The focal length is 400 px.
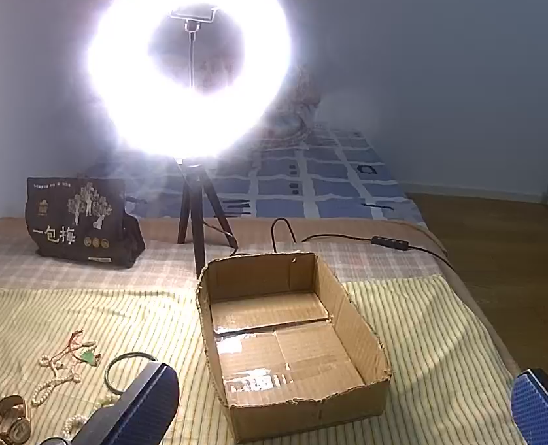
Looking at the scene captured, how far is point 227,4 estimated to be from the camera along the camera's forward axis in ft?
1.689

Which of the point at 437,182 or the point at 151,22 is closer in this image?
the point at 151,22

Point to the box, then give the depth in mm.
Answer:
(290,336), 504 mm

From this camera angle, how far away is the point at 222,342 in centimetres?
49.6

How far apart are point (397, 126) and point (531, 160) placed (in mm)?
817

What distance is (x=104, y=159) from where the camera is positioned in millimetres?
1319

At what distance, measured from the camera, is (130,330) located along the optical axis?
515 mm

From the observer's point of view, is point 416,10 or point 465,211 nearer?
point 416,10

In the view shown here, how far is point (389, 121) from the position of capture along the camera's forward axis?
1862 millimetres

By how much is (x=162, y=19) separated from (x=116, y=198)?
0.294m

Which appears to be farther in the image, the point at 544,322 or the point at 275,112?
the point at 275,112

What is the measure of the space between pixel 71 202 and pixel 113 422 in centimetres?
66.7

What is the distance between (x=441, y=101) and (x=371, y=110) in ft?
1.177

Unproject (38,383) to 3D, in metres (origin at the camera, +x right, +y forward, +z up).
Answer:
(-0.306, 0.415, -0.191)

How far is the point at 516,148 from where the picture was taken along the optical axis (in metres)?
1.861

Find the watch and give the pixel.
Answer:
(10,420)

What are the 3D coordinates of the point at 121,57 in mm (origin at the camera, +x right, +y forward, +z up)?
(-237, 544, 247)

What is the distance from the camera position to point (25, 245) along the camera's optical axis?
2.380 feet

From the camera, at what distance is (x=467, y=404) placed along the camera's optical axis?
38.8 cm
